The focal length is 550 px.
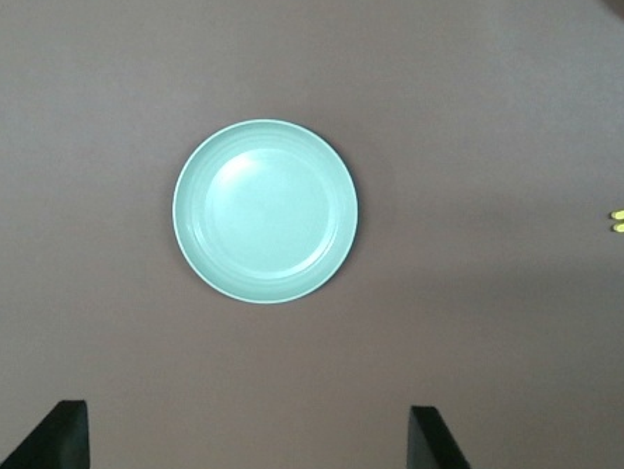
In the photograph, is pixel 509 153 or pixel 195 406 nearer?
pixel 509 153

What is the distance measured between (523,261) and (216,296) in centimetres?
35.0

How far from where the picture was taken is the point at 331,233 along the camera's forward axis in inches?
23.80

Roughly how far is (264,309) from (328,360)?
0.314 feet

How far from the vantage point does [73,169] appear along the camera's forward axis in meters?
0.602

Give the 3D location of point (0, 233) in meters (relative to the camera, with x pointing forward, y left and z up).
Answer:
(0.611, 0.363, 0.001)

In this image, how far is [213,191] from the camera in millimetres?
602

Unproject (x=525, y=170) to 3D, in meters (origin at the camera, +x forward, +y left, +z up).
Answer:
(0.608, -0.234, 0.070)

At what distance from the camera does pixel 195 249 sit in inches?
23.66

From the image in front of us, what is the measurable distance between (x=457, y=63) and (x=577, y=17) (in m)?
0.133

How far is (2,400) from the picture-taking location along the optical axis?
2.101 feet

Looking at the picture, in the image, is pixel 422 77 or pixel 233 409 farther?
pixel 233 409

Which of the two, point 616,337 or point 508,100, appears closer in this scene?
point 508,100

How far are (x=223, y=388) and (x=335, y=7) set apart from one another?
449 millimetres

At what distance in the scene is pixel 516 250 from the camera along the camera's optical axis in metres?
0.621

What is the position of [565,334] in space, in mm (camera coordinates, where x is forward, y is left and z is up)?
(636, -289, -114)

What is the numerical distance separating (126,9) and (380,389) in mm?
516

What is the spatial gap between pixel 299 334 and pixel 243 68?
0.307m

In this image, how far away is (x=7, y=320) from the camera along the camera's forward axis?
0.626 m

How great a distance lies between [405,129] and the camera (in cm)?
60.0

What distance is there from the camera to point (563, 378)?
2.112 ft
